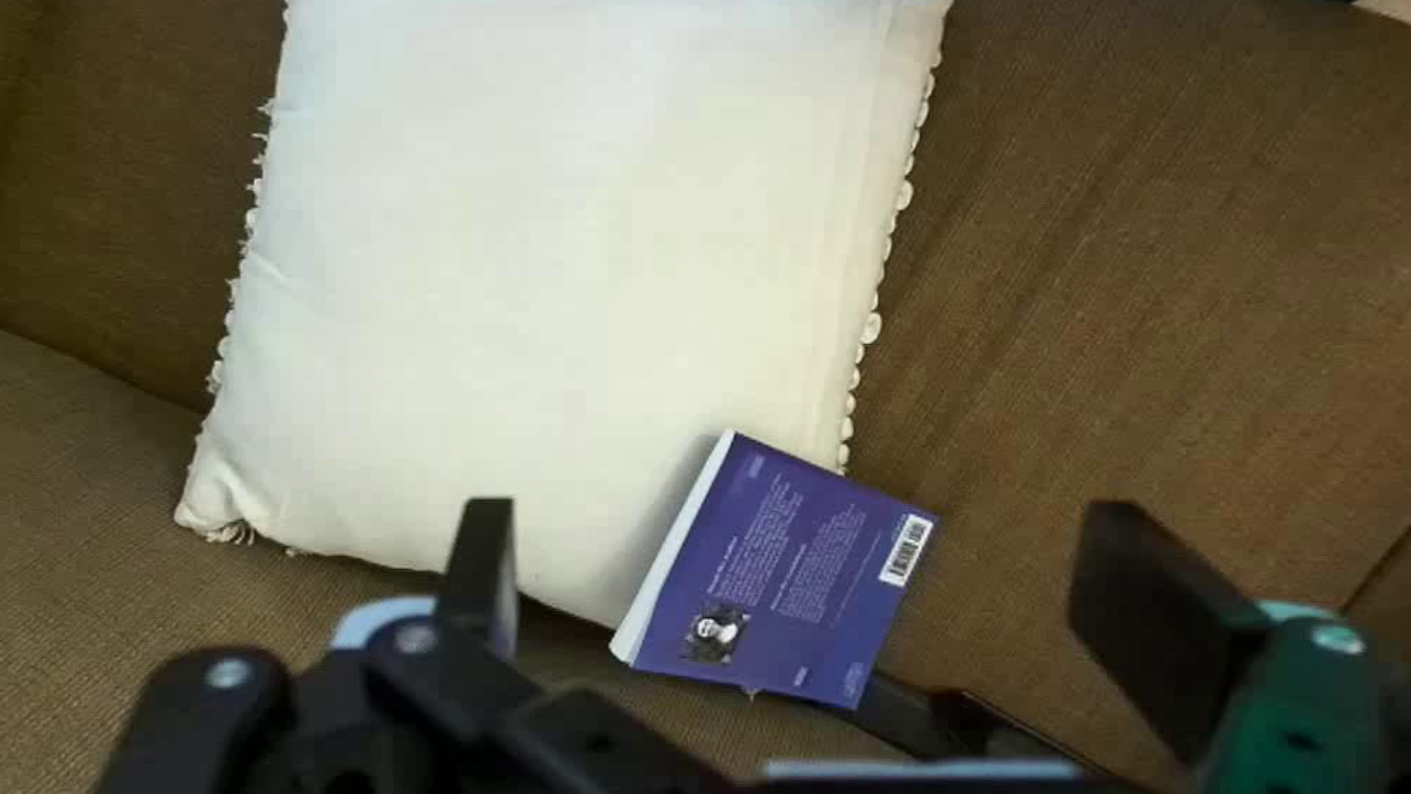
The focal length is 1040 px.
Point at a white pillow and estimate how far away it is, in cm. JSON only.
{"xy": [582, 188], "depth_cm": 61.0}
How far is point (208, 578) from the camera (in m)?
0.675
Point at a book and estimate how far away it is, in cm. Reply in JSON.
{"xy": [772, 592], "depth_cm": 66.9}
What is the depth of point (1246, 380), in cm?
67.5
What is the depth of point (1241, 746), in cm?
9.0
